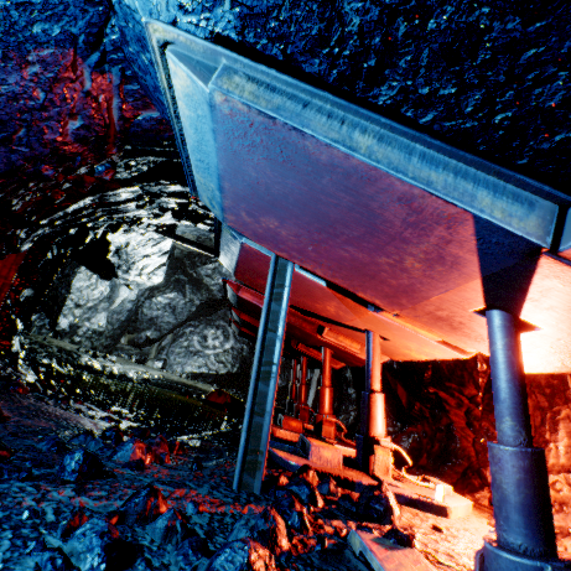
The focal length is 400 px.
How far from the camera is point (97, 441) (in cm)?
341

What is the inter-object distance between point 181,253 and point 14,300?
38.0 feet

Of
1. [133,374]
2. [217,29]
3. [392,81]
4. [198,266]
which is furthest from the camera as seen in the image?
[198,266]

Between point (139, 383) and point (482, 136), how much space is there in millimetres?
12510

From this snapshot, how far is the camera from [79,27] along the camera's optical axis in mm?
2973

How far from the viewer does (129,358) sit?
17.1 m

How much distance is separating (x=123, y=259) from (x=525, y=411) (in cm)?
1201

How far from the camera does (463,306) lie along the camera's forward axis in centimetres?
247

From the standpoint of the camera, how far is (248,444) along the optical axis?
3029 millimetres

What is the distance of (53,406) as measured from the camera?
15.5ft

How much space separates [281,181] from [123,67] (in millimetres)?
2440

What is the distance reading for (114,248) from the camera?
453 inches

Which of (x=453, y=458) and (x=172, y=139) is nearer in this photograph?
(x=172, y=139)

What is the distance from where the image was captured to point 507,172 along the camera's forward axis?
5.20ft

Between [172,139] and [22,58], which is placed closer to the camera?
[22,58]

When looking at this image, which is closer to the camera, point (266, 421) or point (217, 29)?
point (217, 29)

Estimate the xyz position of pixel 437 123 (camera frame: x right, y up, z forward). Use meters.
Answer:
(0.62, 0.67, 1.58)

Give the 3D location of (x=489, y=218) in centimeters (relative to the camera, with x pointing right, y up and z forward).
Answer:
(81, 27, 158)

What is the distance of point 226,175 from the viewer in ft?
7.56

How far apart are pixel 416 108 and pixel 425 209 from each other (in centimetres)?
42

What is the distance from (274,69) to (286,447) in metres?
4.26

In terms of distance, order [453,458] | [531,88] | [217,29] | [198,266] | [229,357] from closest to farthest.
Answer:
[531,88] < [217,29] < [453,458] < [229,357] < [198,266]

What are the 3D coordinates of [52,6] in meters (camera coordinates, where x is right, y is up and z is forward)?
(-1.79, 2.14, 2.77)
